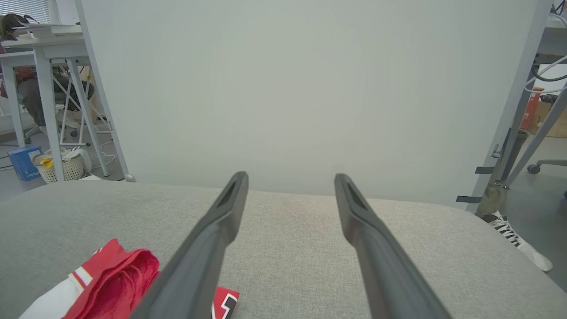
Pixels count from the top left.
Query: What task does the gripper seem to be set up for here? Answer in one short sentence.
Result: It seems to be about to handle or fold a piece of cloth on a table.
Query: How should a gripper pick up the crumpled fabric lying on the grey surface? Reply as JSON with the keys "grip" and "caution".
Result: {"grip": "pinch a raised fold between the fingertips", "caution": "lift slowly so the cloth does not slip or snag"}
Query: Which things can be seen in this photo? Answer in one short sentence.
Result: There are two gripper fingers, a red and white cloth, a grey surface, a white panel, a white table, a basket and a black and white shoe.
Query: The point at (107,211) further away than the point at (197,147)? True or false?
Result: False.
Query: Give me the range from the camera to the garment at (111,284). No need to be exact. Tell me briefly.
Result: The z-distance from the camera to the garment at (111,284) is 0.21 m.
